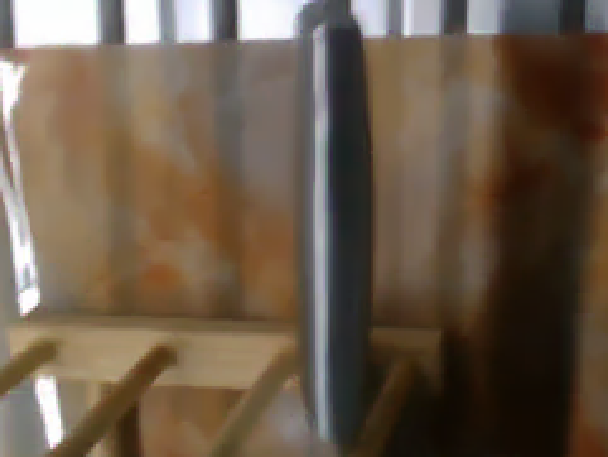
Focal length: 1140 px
Input: Estimate the true distance between the point at (329, 114) and the point at (601, 278). [inches]
Output: 5.5 inches
Input: Estimate the true distance between the point at (26, 87) and the point at (150, 180). [inches]
Output: 2.1 inches
Input: Estimate the true distance between the point at (142, 304) and the point at (185, 223). [inches]
Output: 1.4 inches
Input: depth from camera for the point at (150, 180)
[inches]
Output: 16.6 inches
Input: distance camera the point at (142, 304)
[inches]
Output: 17.1 inches
Input: How much distance separates the camera from the point at (26, 87)? [inches]
Output: 16.7 inches
Input: I need the depth offset of the point at (601, 278) relative to the point at (329, 114), please. [inches]
Output: 3.5 inches
Input: What's the distance from my viewpoint to the point at (185, 223)? [inches]
Output: 16.7 inches
